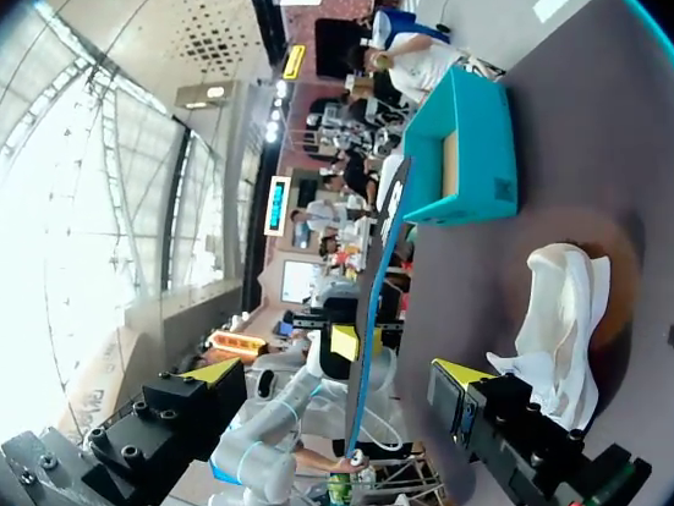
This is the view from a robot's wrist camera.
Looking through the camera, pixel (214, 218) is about 6.6 metres away.
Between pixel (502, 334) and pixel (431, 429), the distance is 0.4 metres.
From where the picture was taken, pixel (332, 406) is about 1.0 metres away.
